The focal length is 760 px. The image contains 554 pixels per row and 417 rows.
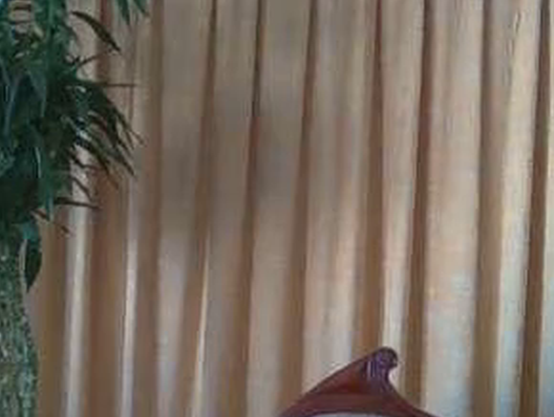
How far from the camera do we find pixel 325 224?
2.44m

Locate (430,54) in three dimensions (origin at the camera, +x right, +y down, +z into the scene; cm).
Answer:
(47.7, -47.6, 244.4)

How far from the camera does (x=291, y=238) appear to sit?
245.8 cm

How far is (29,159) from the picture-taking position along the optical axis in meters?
1.82

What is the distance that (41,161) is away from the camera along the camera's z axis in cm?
176.3

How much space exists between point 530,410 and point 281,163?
1089 millimetres

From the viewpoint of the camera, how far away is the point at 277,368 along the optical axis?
2422 millimetres

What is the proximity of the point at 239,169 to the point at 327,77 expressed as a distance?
407 mm

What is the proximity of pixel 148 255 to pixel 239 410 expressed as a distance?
60.1 centimetres

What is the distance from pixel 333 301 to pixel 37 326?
1.02 metres

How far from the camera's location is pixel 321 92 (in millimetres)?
2483

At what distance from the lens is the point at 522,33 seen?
2.40 metres

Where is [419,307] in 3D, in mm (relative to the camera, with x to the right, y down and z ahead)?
(445, 313, 2381)

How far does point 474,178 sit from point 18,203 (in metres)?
1.36

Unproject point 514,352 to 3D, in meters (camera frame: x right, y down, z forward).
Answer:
(0.720, 0.441, 2.300)

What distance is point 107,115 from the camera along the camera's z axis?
2013 mm

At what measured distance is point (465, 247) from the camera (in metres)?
2.35

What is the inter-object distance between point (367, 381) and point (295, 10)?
127.3cm
